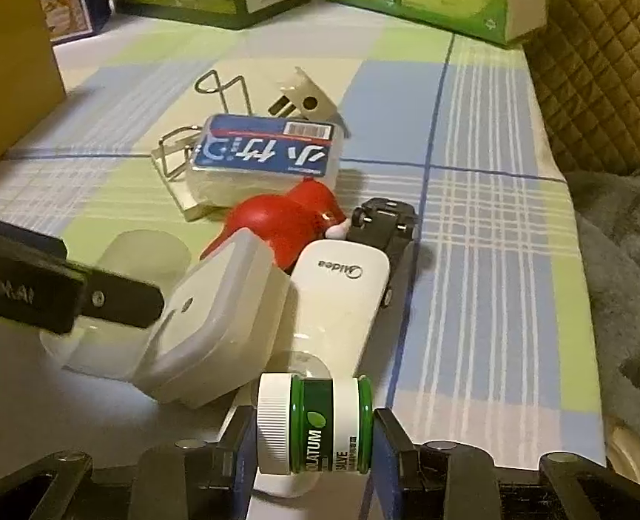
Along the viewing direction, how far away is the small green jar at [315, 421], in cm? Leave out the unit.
12.8
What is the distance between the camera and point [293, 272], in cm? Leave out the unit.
24.3
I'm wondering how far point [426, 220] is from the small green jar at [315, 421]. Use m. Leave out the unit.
0.200
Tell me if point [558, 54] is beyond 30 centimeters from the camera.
Yep.
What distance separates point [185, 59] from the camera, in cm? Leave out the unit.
53.0
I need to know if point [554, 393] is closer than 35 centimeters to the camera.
Yep.
